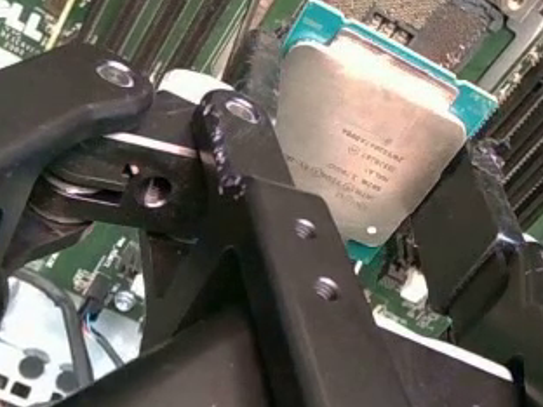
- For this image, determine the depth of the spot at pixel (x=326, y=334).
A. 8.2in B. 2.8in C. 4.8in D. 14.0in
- B
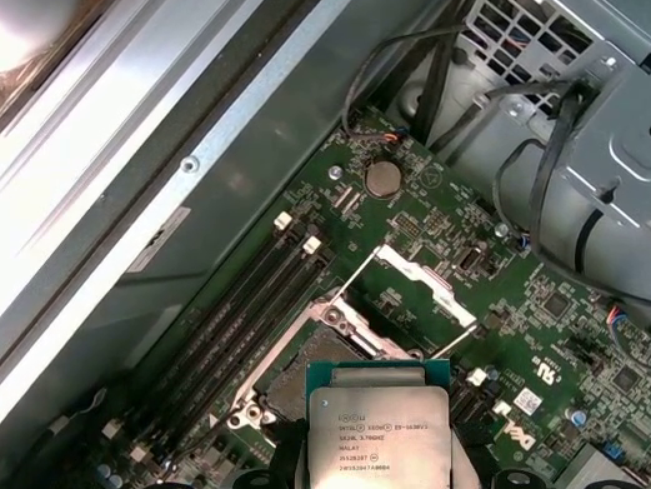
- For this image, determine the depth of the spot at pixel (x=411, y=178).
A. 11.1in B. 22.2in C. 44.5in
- A
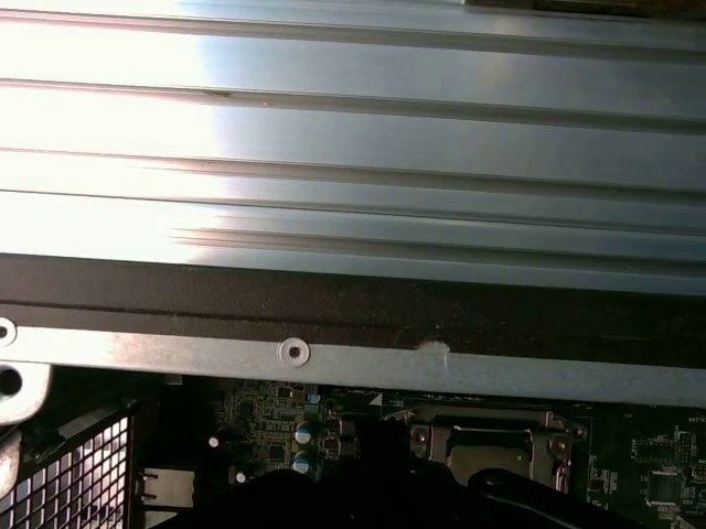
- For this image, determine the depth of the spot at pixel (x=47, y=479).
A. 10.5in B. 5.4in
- B
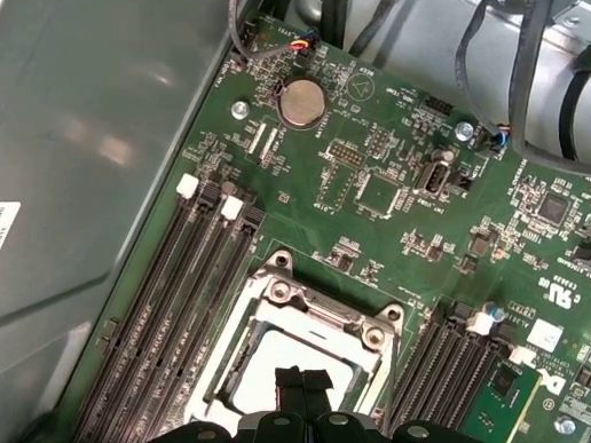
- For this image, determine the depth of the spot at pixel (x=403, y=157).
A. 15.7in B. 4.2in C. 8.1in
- C
